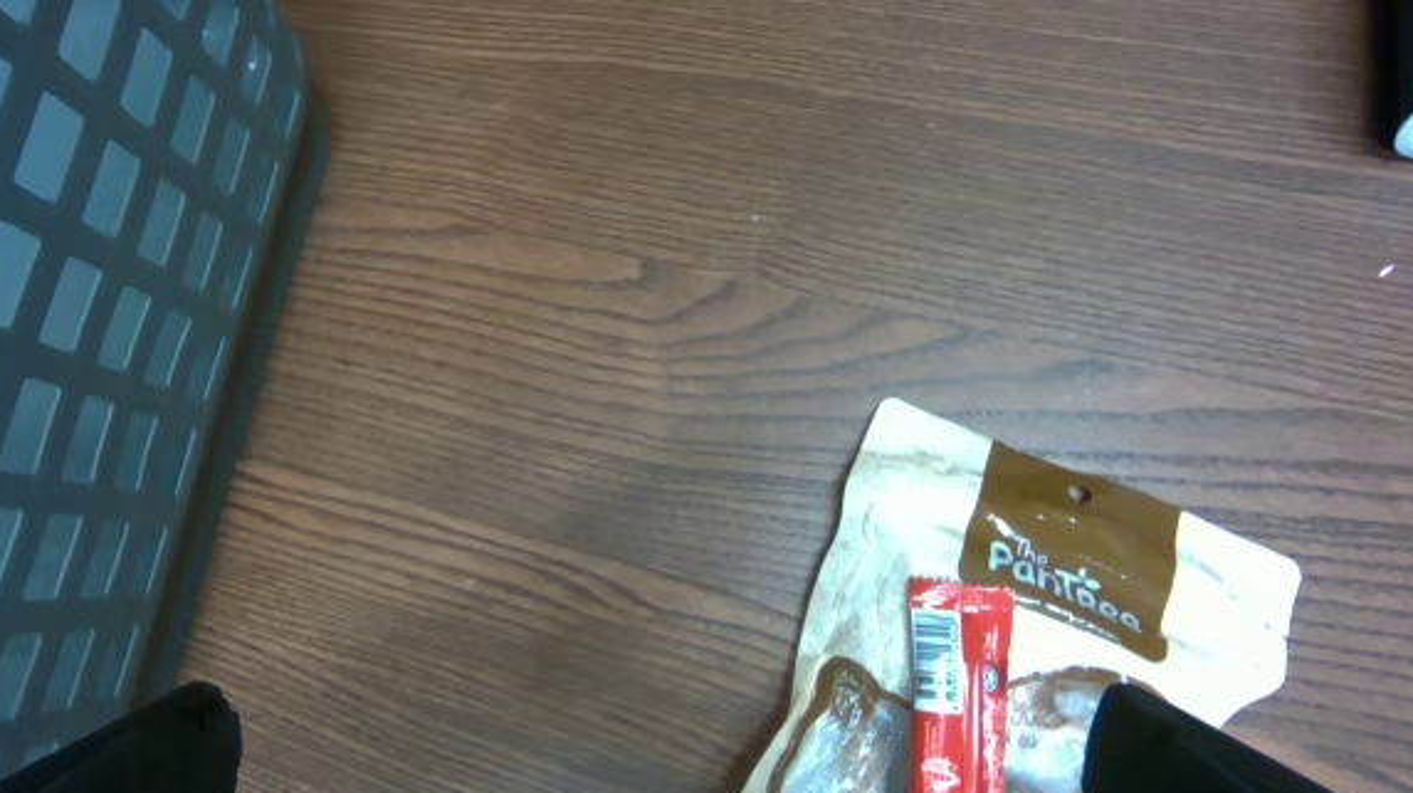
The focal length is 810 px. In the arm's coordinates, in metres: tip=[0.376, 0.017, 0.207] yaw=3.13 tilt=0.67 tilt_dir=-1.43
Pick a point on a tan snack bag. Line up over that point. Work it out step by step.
Tan snack bag: at (1154, 596)
Where the gripper would land: (715, 653)
Gap right in the image ≈ 0.150 m
Gap up in the image ≈ 0.022 m
Image right, in the arm's axes = (cos(yaw), sin(yaw)) = (cos(3.13), sin(3.13)) = (-1.000, 0.012)
Image up, in the arm's axes = (-sin(yaw), cos(yaw)) = (-0.012, -1.000)
Move = gap right * image right + gap up * image up = 0.150 * (-1.000, 0.012) + 0.022 * (-0.012, -1.000) = (-0.150, -0.020) m
Goal = tip + move = (0.376, 0.017) + (-0.150, -0.020) = (0.226, -0.003) m
Distance to move = sqrt((-0.150)^2 + (-0.020)^2) = 0.151 m
Lined up before the move (within 0.02 m)? 0.151 >= 0.02, so no
